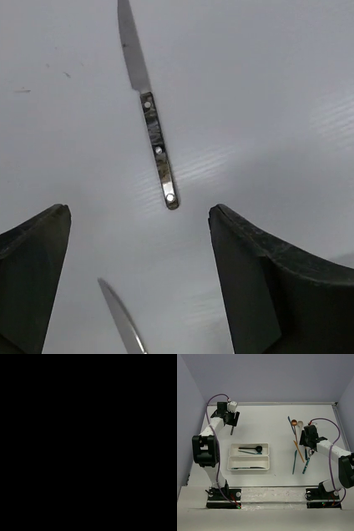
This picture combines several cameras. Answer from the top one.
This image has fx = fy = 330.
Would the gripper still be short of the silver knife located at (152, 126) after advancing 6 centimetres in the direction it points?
Yes

